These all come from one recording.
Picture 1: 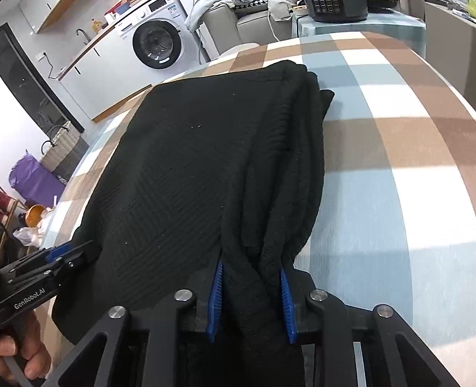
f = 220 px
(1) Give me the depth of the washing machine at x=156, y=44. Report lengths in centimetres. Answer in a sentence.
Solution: I'd say 174.4 cm.
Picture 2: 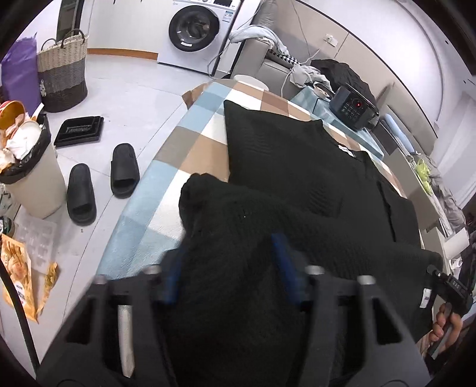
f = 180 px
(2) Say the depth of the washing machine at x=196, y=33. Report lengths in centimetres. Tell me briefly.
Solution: Approximately 144.2 cm.
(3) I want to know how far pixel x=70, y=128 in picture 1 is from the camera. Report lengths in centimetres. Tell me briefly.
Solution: Roughly 125.3 cm.
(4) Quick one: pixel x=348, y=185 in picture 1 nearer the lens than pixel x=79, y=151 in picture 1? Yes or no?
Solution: yes
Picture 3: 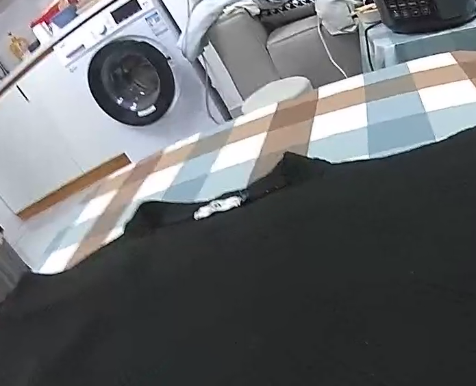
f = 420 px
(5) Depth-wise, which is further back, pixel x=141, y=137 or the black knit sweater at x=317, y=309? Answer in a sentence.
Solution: That would be pixel x=141, y=137.
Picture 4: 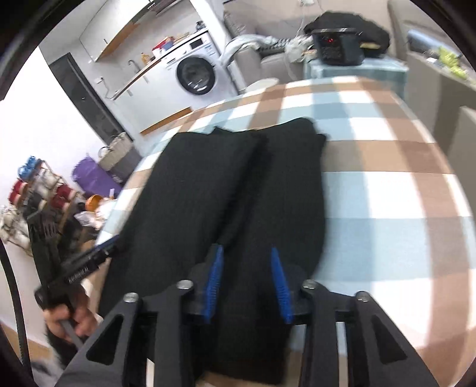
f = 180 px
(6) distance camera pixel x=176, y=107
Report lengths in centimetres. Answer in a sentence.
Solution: That's 231.0 cm.
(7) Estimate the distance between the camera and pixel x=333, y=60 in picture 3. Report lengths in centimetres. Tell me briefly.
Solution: 168.3 cm, roughly.
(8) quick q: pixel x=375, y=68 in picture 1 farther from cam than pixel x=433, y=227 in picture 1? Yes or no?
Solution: yes
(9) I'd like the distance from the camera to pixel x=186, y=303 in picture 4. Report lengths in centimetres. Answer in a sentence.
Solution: It's about 6.9 cm away.
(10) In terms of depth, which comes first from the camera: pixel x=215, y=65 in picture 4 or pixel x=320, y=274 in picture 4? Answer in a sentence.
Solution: Pretty sure it's pixel x=320, y=274 in picture 4.
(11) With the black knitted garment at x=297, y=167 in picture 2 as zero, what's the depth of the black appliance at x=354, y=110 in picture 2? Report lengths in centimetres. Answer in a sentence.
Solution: It's 64.3 cm farther away.
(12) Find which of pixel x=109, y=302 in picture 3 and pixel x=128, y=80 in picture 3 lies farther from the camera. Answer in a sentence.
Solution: Pixel x=128, y=80 in picture 3 is further.
